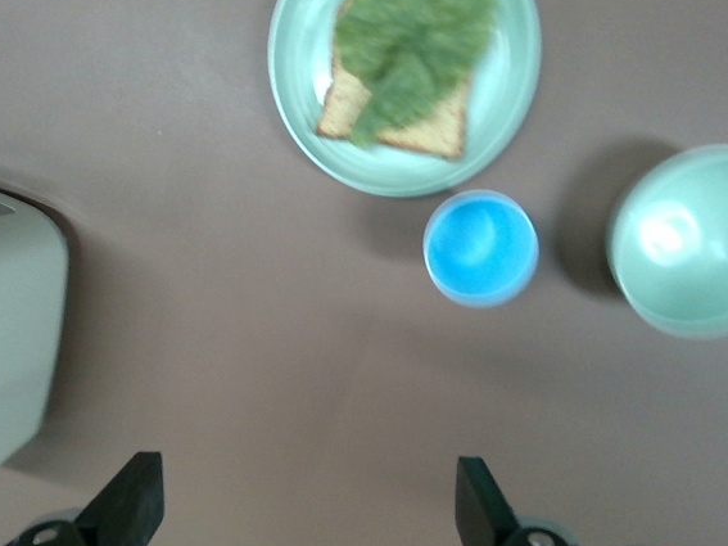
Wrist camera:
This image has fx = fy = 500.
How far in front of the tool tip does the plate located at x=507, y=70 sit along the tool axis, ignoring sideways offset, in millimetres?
Around 235 millimetres
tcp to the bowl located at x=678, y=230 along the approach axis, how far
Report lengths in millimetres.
Around 245 millimetres
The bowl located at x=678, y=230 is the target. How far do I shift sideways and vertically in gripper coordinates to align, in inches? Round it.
Right: 11 inches, then up: 4 inches
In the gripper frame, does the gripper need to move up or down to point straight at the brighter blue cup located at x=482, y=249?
Up
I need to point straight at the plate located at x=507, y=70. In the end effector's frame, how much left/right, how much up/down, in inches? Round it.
Right: 5 inches, then up: 8 inches
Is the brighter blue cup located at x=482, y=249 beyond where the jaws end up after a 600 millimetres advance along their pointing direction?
No
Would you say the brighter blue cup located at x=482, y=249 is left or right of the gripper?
Right
